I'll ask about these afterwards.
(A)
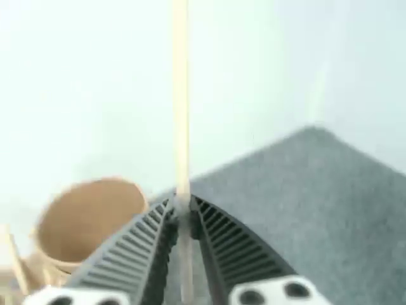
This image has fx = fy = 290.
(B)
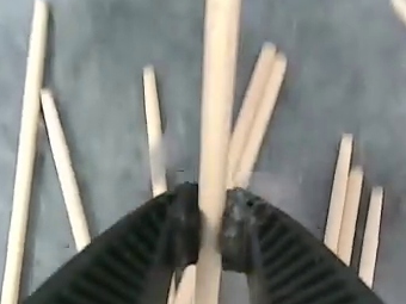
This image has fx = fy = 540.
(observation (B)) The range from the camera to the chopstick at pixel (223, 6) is 10cm.
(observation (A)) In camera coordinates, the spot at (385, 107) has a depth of 54cm.
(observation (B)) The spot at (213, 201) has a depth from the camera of 12cm.
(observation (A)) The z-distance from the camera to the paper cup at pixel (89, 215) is 23cm.
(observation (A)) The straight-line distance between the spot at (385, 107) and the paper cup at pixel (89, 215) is 55cm.
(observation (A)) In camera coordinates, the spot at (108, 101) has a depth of 36cm.
